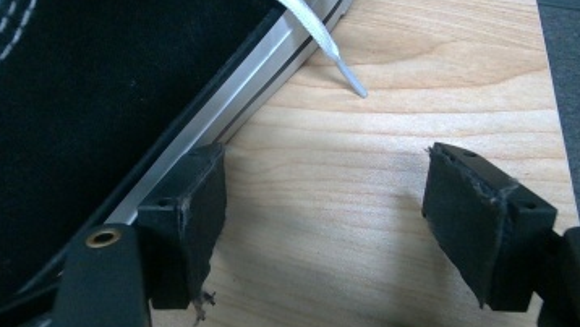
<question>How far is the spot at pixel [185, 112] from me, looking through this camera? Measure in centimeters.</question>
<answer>8.8 cm</answer>
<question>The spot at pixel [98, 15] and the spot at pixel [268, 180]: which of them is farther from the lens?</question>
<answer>the spot at pixel [268, 180]</answer>
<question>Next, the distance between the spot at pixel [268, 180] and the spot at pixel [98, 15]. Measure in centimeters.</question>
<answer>6.5 cm</answer>
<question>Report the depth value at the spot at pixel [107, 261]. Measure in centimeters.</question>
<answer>5.6 cm</answer>
